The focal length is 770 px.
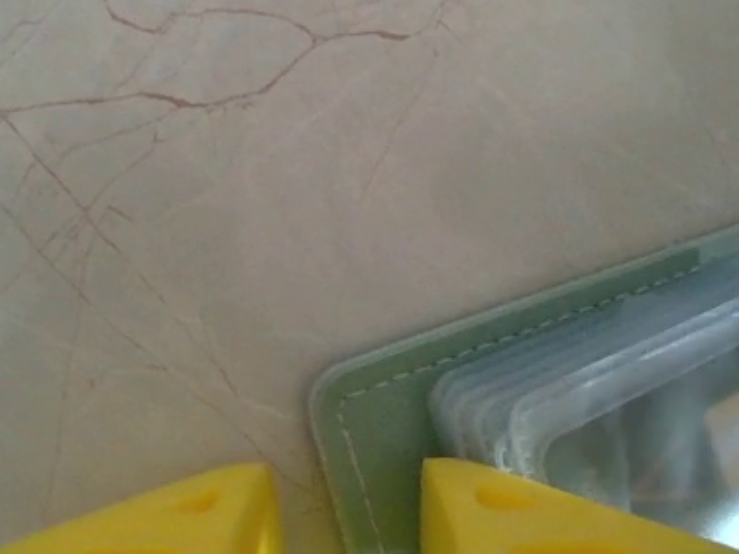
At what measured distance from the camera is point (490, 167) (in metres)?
0.101

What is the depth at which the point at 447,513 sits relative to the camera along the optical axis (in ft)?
0.256

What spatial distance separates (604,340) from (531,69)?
0.037m

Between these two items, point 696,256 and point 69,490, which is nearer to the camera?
point 69,490

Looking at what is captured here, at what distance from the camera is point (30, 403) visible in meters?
0.086

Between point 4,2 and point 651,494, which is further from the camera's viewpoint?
point 651,494

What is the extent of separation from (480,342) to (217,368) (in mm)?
34

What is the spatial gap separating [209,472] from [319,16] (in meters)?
0.056

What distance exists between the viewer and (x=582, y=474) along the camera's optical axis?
10.7cm

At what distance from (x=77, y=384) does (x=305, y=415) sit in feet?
0.089

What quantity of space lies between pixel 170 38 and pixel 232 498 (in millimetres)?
52

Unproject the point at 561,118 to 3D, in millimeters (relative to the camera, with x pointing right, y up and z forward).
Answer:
(26, 21, 104)

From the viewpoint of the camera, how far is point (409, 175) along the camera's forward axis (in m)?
0.098

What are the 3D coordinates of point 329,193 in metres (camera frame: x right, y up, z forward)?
(-0.005, 0.010, 0.095)

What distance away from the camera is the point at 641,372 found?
105 millimetres

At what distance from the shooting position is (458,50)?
0.323 feet

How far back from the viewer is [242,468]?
8.8cm

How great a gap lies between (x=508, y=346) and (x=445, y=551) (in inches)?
1.26

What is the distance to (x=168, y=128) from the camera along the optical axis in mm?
88

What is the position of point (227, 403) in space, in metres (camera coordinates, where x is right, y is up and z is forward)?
(-0.017, -0.015, 0.093)
